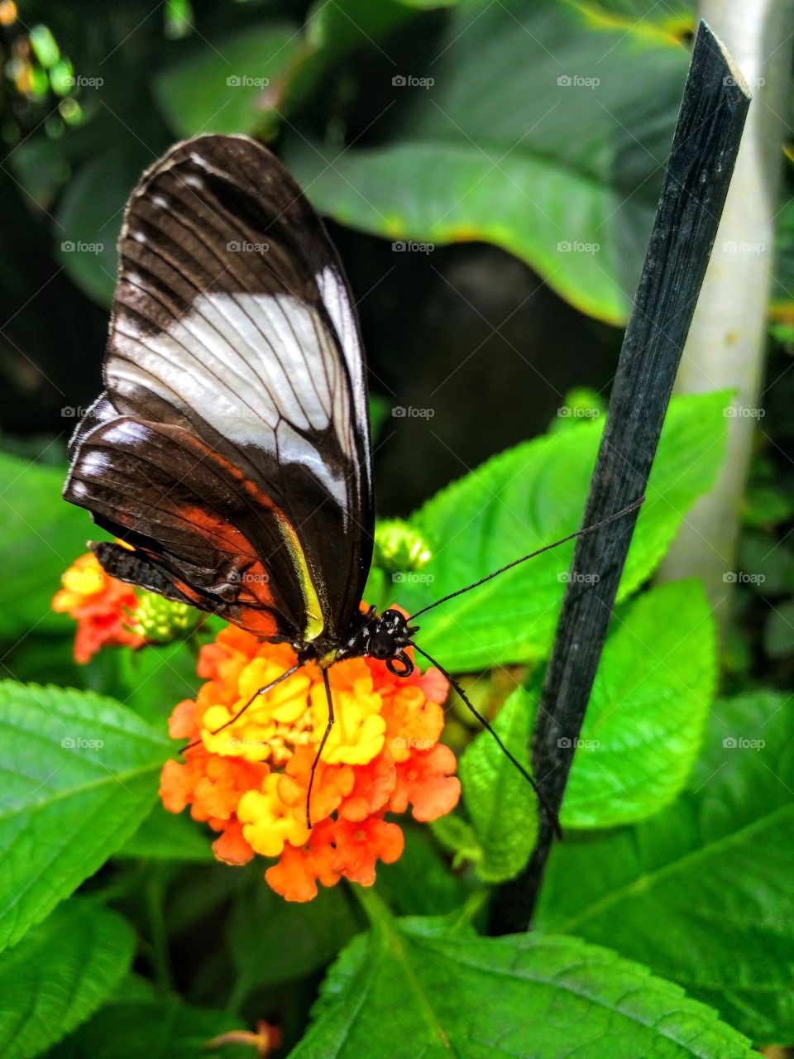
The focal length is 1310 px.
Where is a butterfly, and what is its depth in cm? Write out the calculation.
Position in the image: (238, 416)
Edge pixels: (180, 146), (307, 819)
Size in pixels = √((307 - 180)² + (819 - 146)²) = 685 px
Physical size ≈ 5.9 cm
Distance = focal length × physical size / size in pixels = 1310 × 5.9 / 685 = 11.3 cm
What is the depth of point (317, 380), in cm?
11.3
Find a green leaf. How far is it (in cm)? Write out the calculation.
Position in the image: (535, 520)
Edge pixels: (420, 619), (725, 400)
Size in pixels = √((725 - 420)² + (619 - 400)²) = 375 px
Physical size ≈ 3.6 cm
Distance = focal length × physical size / size in pixels = 1310 × 3.6 / 375 = 12.6 cm
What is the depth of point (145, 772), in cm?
11.2
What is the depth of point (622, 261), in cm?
15.5
